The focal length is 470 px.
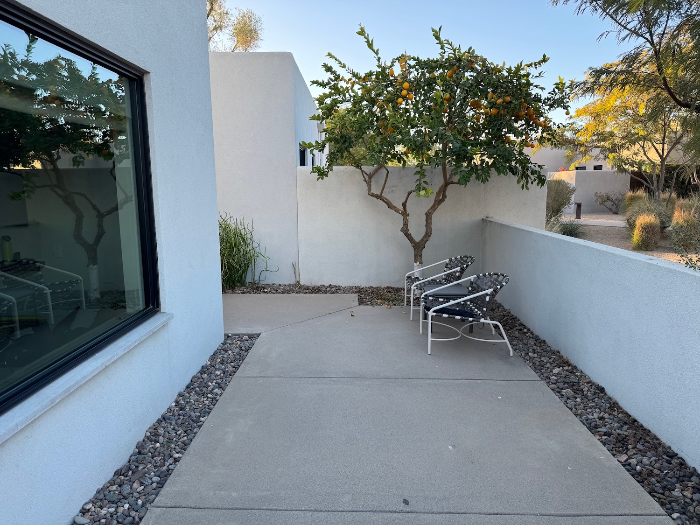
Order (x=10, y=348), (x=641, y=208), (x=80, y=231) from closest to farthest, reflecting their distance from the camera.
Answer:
1. (x=10, y=348)
2. (x=80, y=231)
3. (x=641, y=208)

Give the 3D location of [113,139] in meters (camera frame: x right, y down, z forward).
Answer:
(-1.46, -0.76, 2.93)

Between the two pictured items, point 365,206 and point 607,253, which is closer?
point 607,253

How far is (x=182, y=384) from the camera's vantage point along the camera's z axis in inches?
144

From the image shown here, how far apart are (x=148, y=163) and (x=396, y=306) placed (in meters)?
3.86

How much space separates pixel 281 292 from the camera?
7.06 m

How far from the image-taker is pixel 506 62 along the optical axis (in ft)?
18.8

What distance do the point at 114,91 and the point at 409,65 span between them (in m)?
3.95

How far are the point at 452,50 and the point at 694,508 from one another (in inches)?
198

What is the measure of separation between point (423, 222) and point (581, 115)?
11.0 m

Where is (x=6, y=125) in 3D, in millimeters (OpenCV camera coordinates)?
(-1497, -597, 2064)

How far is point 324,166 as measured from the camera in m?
6.80

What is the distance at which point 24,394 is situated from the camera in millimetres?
1984

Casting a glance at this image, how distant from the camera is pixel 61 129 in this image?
2490 millimetres

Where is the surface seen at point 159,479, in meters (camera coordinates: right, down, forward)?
(-1.03, 1.18, 2.57)

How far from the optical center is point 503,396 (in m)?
3.53

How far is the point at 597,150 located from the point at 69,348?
83.4ft

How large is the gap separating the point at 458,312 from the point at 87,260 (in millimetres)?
3118

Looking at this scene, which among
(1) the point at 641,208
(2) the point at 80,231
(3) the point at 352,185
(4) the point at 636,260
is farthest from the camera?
(1) the point at 641,208

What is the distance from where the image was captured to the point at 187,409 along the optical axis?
3404 millimetres

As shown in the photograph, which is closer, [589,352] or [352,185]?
[589,352]

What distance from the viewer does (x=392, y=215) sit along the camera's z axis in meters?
7.24

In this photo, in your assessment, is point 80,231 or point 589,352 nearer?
point 80,231
